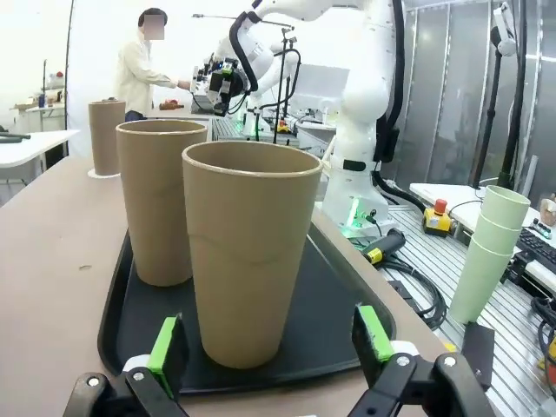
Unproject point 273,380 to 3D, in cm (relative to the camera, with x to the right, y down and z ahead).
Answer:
(0.0, 12.0, 20.7)

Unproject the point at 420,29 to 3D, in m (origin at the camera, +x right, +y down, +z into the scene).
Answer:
(1.563, -1.982, 2.680)

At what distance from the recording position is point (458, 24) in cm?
218.4

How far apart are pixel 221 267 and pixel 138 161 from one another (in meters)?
0.124

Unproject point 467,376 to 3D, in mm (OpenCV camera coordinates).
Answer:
(65, 53, 81)

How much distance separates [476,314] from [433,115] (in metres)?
2.816

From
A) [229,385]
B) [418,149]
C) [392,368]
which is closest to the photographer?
[392,368]

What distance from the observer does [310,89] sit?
85.19 inches

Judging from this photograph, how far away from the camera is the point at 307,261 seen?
1.241 ft

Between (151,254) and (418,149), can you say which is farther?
(418,149)

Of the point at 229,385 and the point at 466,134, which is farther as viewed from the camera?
the point at 466,134

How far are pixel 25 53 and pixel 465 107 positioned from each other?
17.970ft

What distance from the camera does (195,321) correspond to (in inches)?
10.36

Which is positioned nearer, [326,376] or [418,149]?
[326,376]

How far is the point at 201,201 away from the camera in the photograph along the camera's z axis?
16.7 centimetres

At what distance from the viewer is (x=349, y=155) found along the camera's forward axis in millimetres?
745

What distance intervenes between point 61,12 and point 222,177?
497.1 centimetres

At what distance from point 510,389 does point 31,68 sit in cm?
531.2

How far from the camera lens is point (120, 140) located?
0.240m

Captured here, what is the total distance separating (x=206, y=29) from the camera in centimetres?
323.3

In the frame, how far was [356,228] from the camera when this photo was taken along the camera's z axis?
2.516ft

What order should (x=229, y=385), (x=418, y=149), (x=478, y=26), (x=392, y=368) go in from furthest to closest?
(x=418, y=149) → (x=478, y=26) → (x=229, y=385) → (x=392, y=368)

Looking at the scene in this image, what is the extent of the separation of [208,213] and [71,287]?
0.731 ft
